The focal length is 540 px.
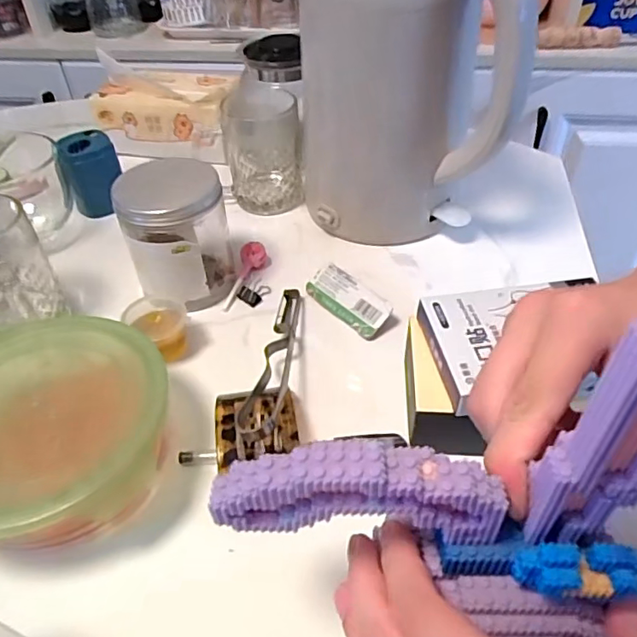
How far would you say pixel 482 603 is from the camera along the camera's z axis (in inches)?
8.40

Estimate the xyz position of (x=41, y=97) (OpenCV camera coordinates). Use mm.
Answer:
(-464, -370, 909)

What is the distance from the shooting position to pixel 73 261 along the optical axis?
0.518 meters

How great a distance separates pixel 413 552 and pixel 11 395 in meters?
0.251

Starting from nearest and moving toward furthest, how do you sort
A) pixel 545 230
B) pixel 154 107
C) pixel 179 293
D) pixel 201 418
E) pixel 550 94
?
pixel 201 418, pixel 179 293, pixel 545 230, pixel 154 107, pixel 550 94

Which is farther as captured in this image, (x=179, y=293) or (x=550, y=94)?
(x=550, y=94)

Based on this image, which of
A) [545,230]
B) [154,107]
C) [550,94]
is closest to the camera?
[545,230]

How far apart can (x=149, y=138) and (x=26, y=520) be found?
479mm

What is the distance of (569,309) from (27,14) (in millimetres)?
1040

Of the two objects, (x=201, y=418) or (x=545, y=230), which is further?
(x=545, y=230)

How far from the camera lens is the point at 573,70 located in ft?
2.493

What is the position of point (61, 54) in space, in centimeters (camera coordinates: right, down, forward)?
(-41.4, -42.5, 87.3)

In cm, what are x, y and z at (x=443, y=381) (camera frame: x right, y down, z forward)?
(7.6, 3.8, 32.9)

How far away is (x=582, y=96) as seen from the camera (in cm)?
77.5

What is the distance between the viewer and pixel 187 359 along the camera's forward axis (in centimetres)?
41.8

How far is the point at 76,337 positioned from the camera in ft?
1.163

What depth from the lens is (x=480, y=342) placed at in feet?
1.070

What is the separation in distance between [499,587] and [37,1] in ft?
3.540

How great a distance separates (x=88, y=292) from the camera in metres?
0.495

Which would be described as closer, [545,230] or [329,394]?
[329,394]

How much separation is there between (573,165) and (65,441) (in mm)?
819

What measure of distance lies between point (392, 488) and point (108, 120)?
0.585 m

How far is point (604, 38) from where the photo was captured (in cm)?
75.6
